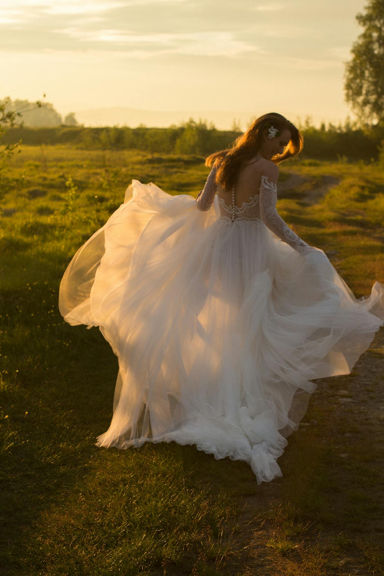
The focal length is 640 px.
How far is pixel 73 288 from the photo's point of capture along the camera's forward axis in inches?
285

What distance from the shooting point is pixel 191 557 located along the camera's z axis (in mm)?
4365

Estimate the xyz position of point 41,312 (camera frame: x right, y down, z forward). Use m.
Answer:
(-2.05, 0.33, 8.69)

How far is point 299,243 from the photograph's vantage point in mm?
6475

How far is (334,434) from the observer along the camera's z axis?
6.26m

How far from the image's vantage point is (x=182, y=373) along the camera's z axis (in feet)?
19.4

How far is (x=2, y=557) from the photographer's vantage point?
4.23 m

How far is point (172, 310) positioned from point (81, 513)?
214 centimetres

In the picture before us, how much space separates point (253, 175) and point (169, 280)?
1.37 meters

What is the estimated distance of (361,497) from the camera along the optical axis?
197 inches

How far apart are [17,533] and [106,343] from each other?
408 cm

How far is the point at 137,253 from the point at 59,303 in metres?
1.11

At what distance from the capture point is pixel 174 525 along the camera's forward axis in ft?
15.3

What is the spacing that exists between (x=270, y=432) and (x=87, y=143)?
43572mm

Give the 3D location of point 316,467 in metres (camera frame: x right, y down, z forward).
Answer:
(1.04, 1.49, 5.46)

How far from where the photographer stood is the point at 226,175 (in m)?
6.43

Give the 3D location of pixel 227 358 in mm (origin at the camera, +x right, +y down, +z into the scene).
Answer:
(335, 656, 6022)

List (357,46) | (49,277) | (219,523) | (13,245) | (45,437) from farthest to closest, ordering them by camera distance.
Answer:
1. (357,46)
2. (13,245)
3. (49,277)
4. (45,437)
5. (219,523)

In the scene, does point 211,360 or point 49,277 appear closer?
point 211,360

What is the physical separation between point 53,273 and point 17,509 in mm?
5578

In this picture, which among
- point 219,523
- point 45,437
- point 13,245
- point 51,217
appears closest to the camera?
point 219,523

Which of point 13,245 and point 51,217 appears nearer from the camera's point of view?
point 13,245
